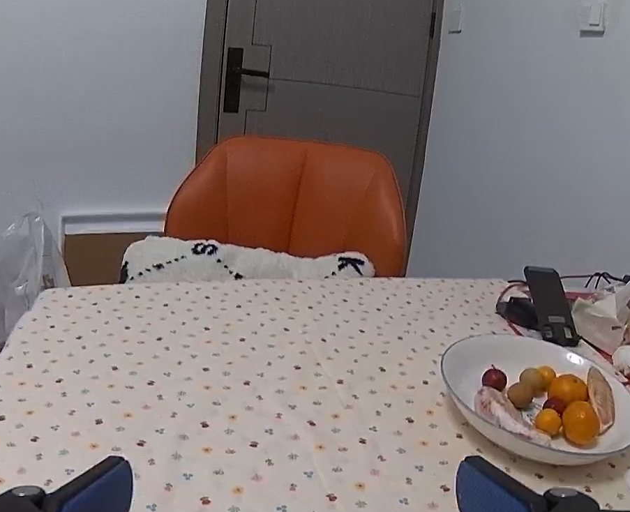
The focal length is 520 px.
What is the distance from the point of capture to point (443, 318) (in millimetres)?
646

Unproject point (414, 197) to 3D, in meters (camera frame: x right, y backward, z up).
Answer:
(0.400, -2.087, 0.245)

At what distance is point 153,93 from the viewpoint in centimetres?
169.6

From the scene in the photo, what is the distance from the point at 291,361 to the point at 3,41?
1.662 meters

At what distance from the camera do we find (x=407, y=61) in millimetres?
1907

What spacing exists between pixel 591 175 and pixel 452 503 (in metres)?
1.137

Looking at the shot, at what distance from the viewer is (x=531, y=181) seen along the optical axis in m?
1.434

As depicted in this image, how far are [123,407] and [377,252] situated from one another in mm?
631

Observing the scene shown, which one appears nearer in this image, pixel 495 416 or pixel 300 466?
pixel 300 466

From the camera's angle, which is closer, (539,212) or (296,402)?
(296,402)

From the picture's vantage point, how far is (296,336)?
56.3cm

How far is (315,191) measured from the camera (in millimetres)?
1041

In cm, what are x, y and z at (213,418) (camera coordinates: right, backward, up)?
(-8.4, -40.6, -13.2)

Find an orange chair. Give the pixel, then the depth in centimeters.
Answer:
(294, 200), 105.5 centimeters

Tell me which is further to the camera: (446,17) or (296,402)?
(446,17)

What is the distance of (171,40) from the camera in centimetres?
165.2

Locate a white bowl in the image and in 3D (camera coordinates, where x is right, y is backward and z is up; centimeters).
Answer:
(469, 361), at (15.5, -49.5, -10.2)

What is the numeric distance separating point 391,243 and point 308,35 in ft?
3.781

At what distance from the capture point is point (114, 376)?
1.466 ft
